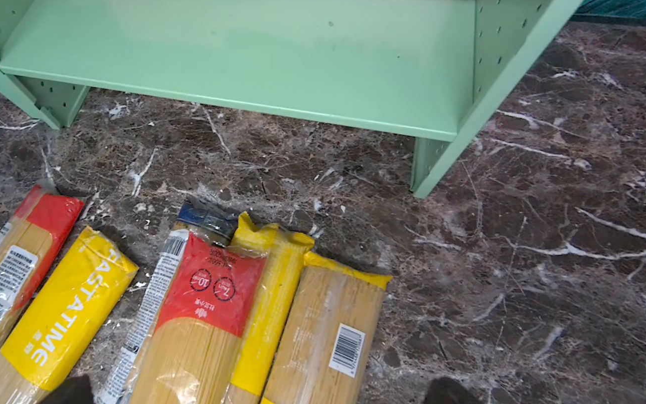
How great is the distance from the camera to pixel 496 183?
436mm

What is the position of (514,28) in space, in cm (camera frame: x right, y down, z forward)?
(12.6, -11.1, 26.2)

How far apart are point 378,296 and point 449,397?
26.7 centimetres

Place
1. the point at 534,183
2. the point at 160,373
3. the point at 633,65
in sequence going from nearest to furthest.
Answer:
1. the point at 160,373
2. the point at 534,183
3. the point at 633,65

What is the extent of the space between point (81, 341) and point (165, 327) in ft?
0.381

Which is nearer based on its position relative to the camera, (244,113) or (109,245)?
(109,245)

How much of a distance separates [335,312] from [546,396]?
0.200 m

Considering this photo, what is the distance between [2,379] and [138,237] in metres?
0.186

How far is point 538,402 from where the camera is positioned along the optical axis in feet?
1.146

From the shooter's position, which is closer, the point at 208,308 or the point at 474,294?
the point at 208,308

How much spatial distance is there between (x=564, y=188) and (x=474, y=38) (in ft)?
0.664

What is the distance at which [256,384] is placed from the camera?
31.5 centimetres

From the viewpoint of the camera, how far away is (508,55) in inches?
10.52

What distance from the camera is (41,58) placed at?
31.9 cm

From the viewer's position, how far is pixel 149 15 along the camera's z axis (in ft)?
1.138

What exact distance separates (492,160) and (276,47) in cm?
28.5

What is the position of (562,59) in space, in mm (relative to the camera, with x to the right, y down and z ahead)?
(305, -176, 516)

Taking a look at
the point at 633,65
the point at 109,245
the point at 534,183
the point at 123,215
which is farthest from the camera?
the point at 633,65

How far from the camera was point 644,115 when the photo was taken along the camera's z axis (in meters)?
0.481

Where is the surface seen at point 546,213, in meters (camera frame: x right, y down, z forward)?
(0.236, 0.012, 0.425)

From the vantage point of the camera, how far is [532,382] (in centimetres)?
35.6

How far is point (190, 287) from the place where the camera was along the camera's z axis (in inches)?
11.79

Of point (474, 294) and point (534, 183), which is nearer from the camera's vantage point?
point (474, 294)
